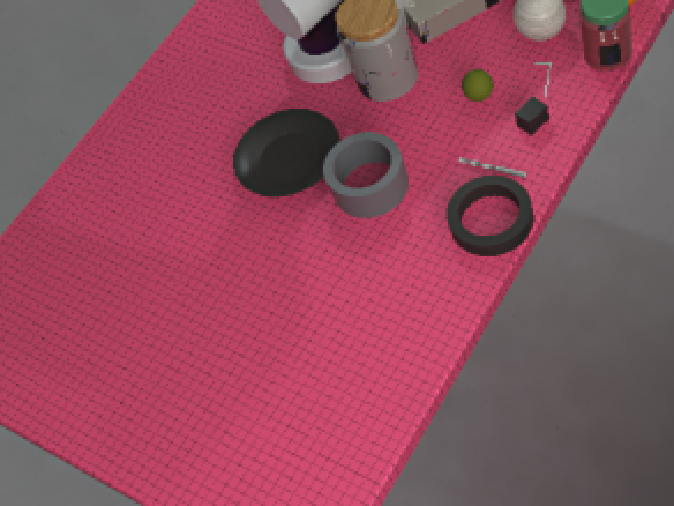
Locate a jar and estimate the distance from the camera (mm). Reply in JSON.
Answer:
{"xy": [377, 45], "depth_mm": 1398}

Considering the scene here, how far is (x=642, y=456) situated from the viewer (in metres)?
1.97

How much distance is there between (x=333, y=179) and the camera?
1.38 m

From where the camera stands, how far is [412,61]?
146.3cm

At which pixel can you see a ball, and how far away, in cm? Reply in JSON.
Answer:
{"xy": [538, 15], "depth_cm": 142.6}

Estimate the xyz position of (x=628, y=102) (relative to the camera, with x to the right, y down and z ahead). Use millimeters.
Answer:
(662, -342, 2417)

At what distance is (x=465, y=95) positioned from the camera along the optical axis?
1463 mm

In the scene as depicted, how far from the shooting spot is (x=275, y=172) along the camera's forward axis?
1.47 meters

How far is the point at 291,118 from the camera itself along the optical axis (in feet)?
4.93

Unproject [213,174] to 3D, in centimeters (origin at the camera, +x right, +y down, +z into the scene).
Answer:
(-16.5, -10.7, 150.2)

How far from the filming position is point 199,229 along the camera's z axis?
1456mm

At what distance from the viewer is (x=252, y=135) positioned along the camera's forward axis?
4.930 ft
